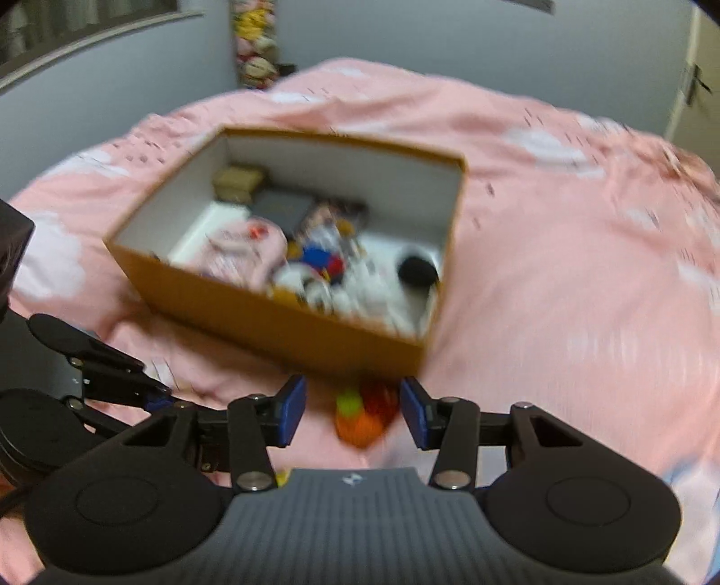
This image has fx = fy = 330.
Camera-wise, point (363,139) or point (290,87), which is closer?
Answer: point (363,139)
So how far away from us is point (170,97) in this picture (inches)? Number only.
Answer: 52.5
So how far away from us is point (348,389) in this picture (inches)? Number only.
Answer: 9.9
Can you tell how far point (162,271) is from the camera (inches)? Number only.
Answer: 9.9
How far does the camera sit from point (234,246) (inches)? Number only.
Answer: 12.3
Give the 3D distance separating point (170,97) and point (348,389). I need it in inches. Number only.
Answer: 72.5
